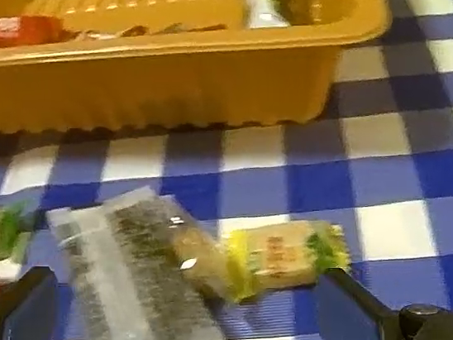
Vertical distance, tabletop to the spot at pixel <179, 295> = 2 cm
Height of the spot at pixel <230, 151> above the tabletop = 0 cm
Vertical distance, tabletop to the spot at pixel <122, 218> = 2 cm
